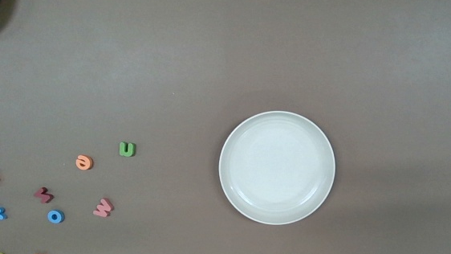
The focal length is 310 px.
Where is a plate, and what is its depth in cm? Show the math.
Location: (277, 159)
Edges: (219, 167), (335, 167)
Apparent size = 335 − 219 = 116 px
Actual size ≈ 19.8 cm
Depth = focal length × actual size ÷ apparent size = 310 × 19.8 ÷ 116 = 52.9 cm
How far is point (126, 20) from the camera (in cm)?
50.3
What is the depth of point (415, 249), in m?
0.584
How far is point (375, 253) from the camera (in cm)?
58.7
